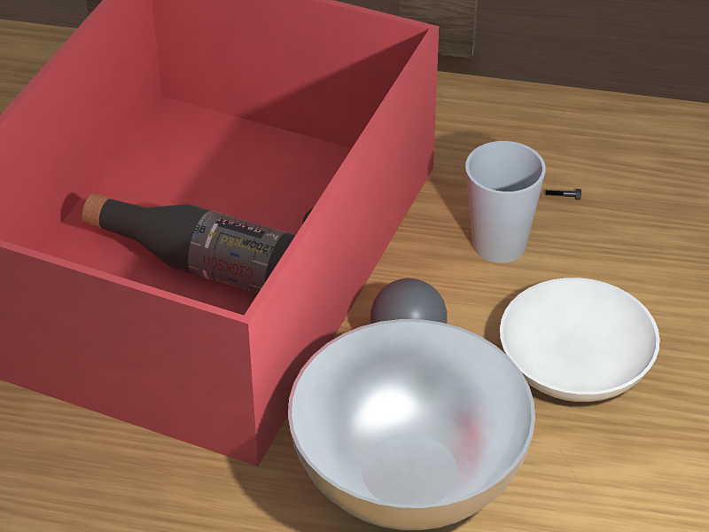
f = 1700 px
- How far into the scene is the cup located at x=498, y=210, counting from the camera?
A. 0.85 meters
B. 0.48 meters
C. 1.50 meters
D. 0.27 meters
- C. 1.50 meters
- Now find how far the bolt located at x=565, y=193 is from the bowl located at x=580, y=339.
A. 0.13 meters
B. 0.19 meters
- B. 0.19 meters
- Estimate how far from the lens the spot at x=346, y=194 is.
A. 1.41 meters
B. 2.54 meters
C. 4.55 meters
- A. 1.41 meters
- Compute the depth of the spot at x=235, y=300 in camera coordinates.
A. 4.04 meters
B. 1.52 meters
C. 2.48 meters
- B. 1.52 meters
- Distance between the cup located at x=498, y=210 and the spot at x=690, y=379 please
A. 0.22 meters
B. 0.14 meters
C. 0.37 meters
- A. 0.22 meters
